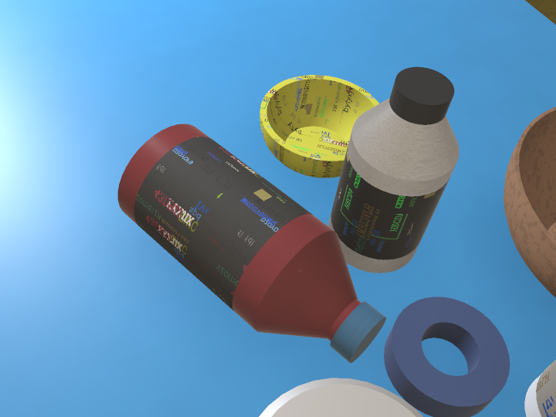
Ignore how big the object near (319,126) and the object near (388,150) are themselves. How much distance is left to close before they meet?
~0.9 centimetres
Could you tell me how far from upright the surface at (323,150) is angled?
~90 degrees
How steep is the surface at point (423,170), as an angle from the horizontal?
~56 degrees
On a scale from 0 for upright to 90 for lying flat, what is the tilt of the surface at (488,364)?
~90 degrees
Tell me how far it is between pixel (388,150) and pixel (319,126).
~15.3 centimetres
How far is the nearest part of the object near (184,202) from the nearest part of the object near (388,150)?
~1.8 centimetres
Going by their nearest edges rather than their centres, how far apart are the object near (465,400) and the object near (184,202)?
~1.1 centimetres
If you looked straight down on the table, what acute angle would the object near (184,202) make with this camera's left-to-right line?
~43 degrees
